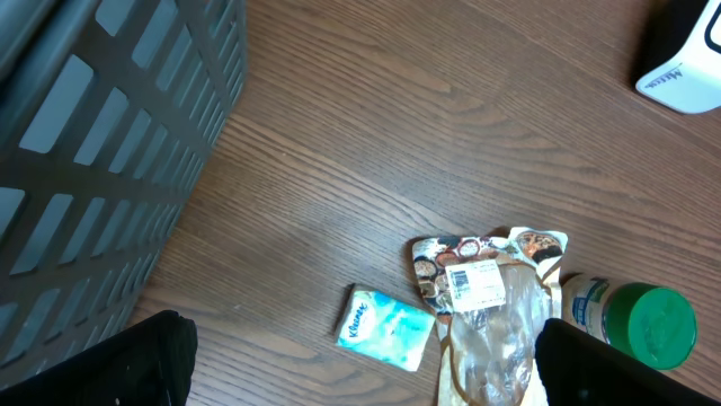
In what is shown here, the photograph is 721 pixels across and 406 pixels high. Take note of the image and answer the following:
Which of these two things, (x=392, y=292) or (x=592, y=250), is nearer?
(x=392, y=292)

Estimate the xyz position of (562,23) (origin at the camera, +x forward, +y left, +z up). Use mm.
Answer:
(393, -218, 196)

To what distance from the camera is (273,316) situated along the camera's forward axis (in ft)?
1.061

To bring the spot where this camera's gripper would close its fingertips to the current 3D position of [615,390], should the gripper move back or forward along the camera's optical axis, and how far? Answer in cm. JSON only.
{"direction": "back", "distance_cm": 2.8}

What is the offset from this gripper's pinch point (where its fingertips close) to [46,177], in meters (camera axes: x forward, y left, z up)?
(0.015, 0.095, 0.042)

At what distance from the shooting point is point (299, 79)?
0.340m

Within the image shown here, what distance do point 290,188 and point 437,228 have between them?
14.5 centimetres

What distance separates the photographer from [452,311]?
1.044ft

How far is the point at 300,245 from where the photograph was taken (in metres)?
0.331

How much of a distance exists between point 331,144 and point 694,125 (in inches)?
16.39

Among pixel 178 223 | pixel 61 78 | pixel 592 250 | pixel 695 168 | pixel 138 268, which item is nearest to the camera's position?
pixel 61 78

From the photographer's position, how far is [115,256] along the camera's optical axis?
0.200 meters

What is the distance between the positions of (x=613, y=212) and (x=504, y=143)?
5.68 inches

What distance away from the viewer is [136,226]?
0.702ft

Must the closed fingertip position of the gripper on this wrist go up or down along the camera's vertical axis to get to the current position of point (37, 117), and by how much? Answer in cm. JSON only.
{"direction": "up", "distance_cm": 5.6}

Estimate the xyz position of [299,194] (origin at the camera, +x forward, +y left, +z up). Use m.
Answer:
(0.334, 0.057, 0.009)

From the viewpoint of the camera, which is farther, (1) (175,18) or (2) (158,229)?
(2) (158,229)

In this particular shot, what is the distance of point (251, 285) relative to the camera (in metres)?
0.322

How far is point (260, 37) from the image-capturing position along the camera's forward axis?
33.6 centimetres

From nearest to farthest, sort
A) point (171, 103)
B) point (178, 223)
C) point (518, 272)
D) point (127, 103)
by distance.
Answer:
point (127, 103), point (171, 103), point (178, 223), point (518, 272)

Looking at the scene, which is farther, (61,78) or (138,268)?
(138,268)

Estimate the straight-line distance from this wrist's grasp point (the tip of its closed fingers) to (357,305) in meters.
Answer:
0.219

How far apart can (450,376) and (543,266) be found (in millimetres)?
138

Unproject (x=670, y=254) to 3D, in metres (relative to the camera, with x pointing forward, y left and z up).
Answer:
(0.398, -0.340, -0.055)

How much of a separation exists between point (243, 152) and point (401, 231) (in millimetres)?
162

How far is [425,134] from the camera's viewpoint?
1.174 feet

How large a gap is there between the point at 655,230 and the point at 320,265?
1.197 ft
